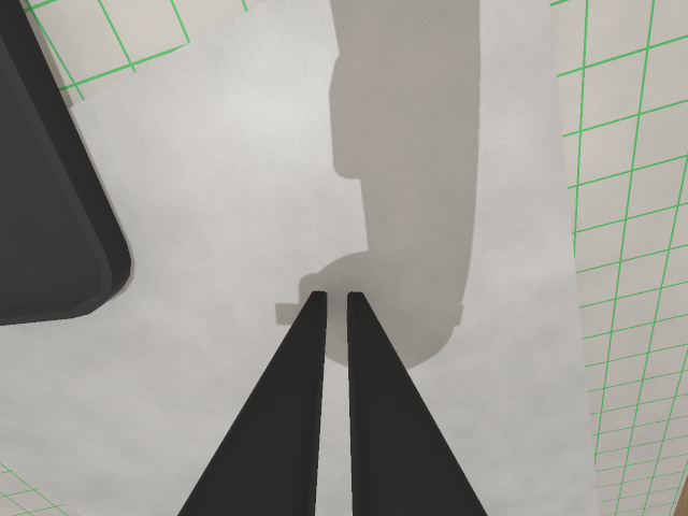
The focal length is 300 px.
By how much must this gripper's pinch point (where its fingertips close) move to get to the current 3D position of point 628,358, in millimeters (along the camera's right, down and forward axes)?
(170, 36, 28)

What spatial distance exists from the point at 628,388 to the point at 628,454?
7.2 centimetres

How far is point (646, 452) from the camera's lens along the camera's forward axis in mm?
216

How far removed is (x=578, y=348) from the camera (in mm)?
170

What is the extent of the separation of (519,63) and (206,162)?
0.406ft

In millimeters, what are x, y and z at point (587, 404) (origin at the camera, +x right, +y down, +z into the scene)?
(153, 92, 190)

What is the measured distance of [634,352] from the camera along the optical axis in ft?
0.573

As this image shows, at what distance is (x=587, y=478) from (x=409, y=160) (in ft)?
0.905

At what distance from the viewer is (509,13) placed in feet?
0.339

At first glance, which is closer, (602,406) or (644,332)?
(644,332)

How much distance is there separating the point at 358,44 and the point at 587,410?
243 millimetres

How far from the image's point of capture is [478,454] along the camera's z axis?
208mm

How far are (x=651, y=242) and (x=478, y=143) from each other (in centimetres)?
10.4

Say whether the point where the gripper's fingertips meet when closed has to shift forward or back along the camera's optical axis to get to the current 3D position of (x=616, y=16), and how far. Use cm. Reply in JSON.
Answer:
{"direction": "back", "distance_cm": 4.3}

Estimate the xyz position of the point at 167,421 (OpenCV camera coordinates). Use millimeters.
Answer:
(-107, 100, 184)

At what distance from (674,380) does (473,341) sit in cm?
13.7

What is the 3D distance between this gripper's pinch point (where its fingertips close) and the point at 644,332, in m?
0.173

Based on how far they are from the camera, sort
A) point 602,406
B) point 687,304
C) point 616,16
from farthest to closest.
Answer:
point 602,406 > point 687,304 > point 616,16

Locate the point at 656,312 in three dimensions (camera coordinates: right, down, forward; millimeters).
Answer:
(168, 29, 163)

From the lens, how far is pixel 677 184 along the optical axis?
133mm

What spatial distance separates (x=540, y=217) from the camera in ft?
0.444

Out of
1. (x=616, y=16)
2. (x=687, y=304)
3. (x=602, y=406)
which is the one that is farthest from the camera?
(x=602, y=406)

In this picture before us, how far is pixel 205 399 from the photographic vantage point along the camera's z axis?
0.579ft

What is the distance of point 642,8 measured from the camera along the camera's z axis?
0.106 m

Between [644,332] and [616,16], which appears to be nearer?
[616,16]
